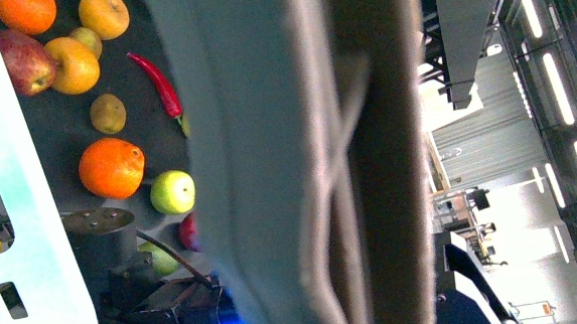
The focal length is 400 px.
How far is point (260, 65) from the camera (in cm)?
7.0
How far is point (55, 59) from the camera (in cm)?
56.0
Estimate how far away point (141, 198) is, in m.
0.693
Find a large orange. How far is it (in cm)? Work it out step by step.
Pixel: (111, 165)
Edges: (81, 160), (142, 176)
Apparent size = √((142 − 81)² + (176 − 160)²) = 63 px
Real size ≈ 8.8 cm
Depth = focal length × real size ÷ apparent size = 400 × 8.8 ÷ 63 = 55.9 cm
